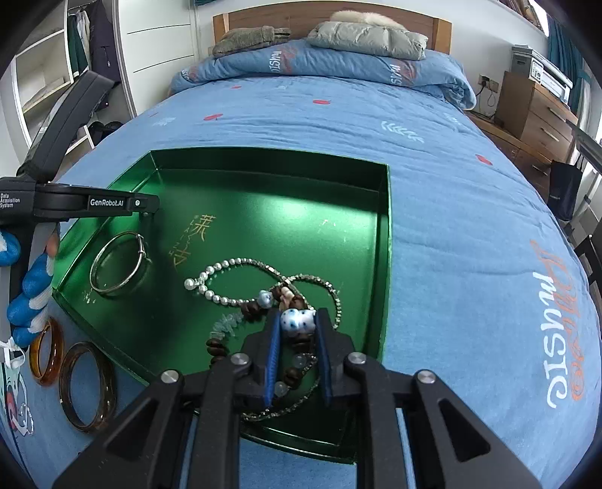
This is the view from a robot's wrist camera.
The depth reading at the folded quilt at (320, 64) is 76 cm.
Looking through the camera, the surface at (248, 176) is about 23 cm away.
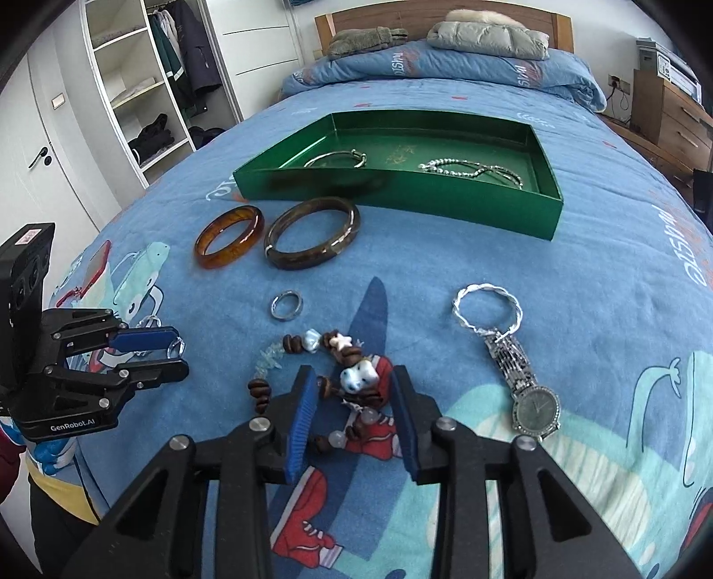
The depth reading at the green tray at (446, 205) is 18 cm.
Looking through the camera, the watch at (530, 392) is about 10 cm away.
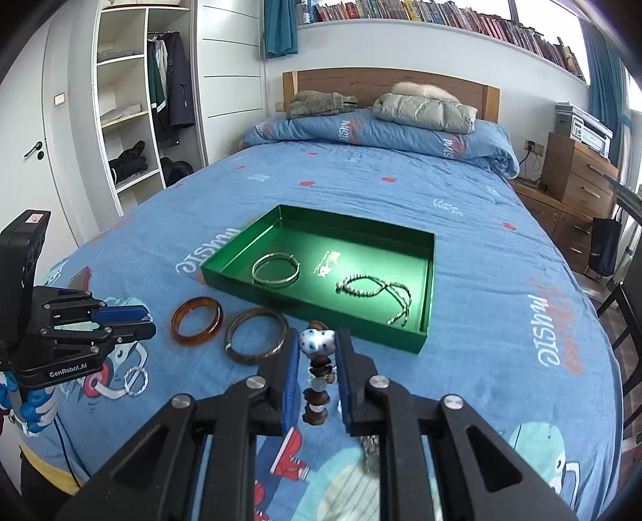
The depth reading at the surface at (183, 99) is 106 cm.
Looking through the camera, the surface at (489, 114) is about 105 cm away.
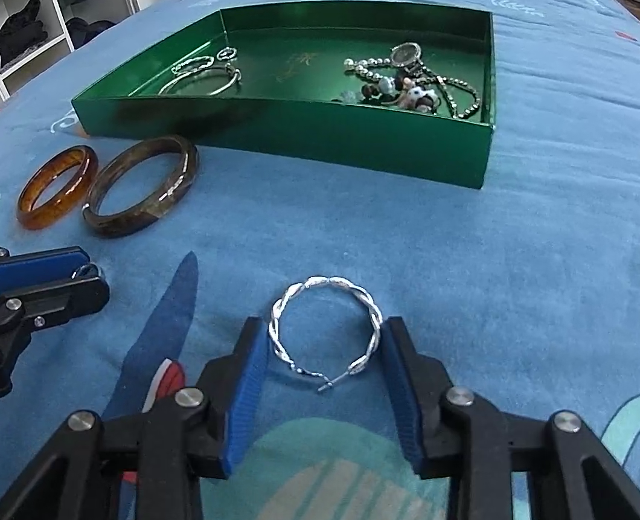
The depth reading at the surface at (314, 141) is 17 cm.
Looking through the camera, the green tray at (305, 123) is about 17 cm away.
